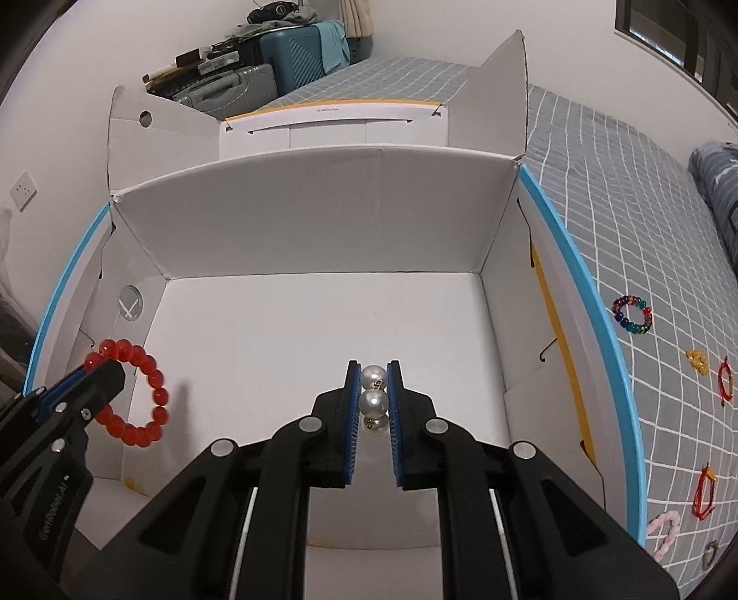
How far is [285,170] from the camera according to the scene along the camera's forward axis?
0.166m

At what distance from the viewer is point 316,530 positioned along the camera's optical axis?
0.137 meters

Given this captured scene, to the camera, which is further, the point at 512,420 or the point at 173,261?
the point at 173,261

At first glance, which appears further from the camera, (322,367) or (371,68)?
(371,68)

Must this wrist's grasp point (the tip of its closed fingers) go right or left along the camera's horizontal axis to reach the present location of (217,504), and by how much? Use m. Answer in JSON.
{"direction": "left", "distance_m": 0.036}

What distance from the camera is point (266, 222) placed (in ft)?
0.663

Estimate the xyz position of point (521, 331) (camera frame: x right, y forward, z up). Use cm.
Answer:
(9.6, 17.0, -2.0)

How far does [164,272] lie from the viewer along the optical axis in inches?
9.45

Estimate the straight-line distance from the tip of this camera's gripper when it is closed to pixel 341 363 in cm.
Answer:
8.2

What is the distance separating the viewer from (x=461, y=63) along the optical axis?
0.783 m

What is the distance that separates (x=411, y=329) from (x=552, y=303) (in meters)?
0.114

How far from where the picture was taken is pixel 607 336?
0.088 metres

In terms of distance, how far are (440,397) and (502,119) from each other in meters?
0.219

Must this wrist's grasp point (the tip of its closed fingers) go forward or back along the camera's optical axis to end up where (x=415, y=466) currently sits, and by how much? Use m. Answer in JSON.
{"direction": "back", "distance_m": 0.066}

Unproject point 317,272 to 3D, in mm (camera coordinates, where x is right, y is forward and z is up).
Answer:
(-53, 252, 26)

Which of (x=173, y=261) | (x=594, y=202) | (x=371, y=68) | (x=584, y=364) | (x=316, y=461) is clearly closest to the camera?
(x=316, y=461)

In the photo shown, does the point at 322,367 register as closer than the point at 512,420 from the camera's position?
No

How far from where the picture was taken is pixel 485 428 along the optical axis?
0.575 feet

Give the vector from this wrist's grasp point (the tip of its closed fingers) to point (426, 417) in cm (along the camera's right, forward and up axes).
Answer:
(1.5, -4.6, 0.0)

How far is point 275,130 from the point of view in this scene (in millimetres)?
341

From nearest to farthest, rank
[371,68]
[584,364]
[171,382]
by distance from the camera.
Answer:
[584,364]
[171,382]
[371,68]

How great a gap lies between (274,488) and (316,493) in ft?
0.440

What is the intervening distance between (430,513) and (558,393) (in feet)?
0.358

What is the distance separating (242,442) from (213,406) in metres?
0.039

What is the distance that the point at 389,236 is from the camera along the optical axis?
216 mm

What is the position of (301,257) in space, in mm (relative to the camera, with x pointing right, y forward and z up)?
(-64, 236, 37)

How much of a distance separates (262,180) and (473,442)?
19.0cm
